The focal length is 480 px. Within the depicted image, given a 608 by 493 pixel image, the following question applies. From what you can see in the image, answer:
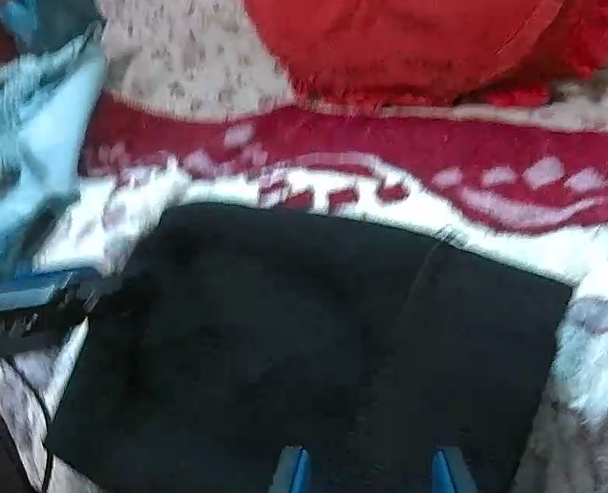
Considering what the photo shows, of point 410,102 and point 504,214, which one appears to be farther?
point 410,102

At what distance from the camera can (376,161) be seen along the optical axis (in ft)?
1.050

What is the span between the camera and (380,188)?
0.292 m

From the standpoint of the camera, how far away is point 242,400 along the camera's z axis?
0.162m

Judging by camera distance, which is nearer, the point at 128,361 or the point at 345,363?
the point at 345,363

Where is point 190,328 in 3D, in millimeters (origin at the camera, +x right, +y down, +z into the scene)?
(-47, 32, 191)

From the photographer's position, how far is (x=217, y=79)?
689 millimetres

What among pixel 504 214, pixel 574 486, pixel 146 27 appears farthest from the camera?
pixel 146 27

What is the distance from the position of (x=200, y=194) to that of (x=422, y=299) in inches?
10.10

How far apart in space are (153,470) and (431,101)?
1.349ft

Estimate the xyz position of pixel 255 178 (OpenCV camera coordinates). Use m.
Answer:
(-0.037, -0.052, 0.356)

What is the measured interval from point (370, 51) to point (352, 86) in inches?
2.09

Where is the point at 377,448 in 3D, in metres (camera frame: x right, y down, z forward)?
(0.021, 0.059, 0.129)

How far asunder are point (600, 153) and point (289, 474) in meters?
0.266

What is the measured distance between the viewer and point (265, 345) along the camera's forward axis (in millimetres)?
169

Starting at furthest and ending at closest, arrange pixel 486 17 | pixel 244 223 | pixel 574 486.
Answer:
pixel 486 17 > pixel 244 223 > pixel 574 486

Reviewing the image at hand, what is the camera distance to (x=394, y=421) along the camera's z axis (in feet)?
0.433

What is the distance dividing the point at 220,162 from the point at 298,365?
10.90 inches

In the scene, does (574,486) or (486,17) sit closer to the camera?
(574,486)

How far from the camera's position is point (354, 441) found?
0.134 metres

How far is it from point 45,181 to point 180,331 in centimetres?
47.5

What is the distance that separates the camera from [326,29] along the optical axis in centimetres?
45.4

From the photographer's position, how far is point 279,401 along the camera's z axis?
0.506 ft
